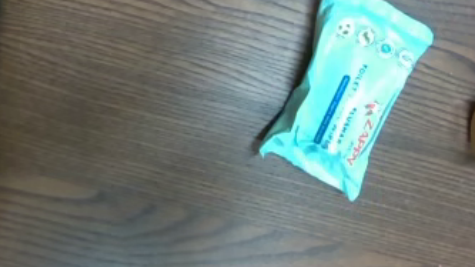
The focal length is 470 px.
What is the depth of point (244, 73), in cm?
33.4
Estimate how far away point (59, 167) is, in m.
0.34
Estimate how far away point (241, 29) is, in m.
0.33
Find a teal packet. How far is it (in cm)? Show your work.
Pixel: (371, 42)
Endpoints: (302, 169), (384, 1)
Apparent size = sqrt((384 - 302)^2 + (169 - 1)^2) = 187 px
Actual size ≈ 12.4 cm
Distance from the camera = focal length * actual size / apparent size = 470 * 12.4 / 187 = 31.2 cm
